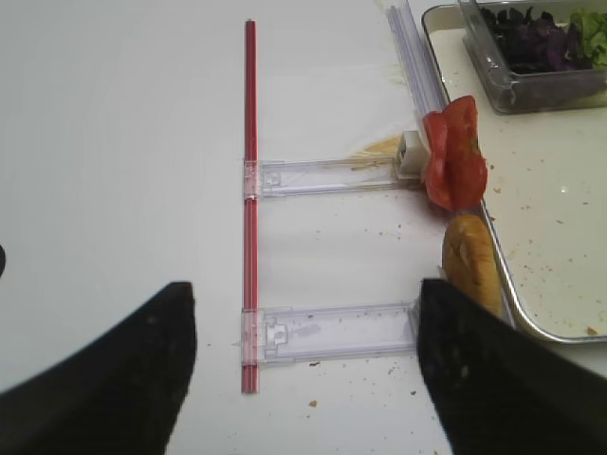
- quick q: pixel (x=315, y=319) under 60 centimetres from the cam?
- Yes
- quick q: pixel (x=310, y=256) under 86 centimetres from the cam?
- Yes
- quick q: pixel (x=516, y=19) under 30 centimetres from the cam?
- No
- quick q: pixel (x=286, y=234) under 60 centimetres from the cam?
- Yes
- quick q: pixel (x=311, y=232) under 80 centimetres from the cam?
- Yes
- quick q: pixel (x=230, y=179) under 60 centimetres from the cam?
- Yes
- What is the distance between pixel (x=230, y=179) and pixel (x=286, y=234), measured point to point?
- About 7.6 centimetres
